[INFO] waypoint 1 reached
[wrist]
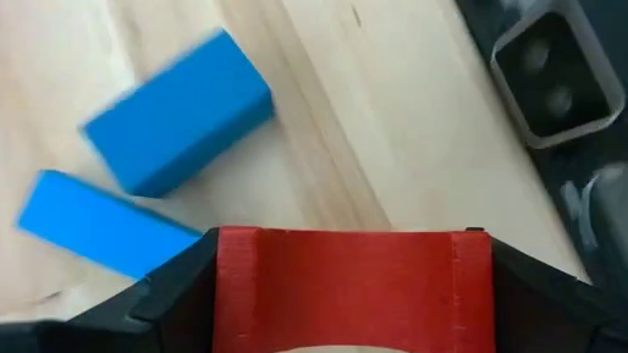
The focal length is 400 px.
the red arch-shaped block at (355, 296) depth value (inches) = 3.5
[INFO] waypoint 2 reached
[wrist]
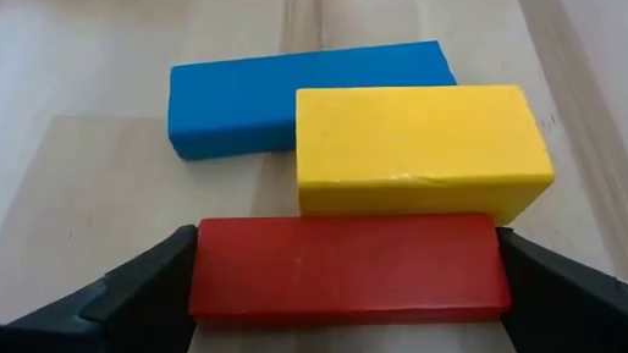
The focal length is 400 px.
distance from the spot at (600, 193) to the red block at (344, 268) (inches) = 3.0
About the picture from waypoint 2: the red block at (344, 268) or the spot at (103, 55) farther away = spot at (103, 55)
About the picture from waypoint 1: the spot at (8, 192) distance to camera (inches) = 6.2
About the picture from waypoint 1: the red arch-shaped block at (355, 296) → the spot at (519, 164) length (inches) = 4.4
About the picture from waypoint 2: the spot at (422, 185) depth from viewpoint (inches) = 3.3
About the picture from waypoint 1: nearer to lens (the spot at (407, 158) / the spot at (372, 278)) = spot at (372, 278)
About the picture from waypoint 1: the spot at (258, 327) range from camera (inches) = 3.4
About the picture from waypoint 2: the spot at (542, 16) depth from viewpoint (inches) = 5.6
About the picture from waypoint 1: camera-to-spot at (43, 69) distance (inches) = 6.5
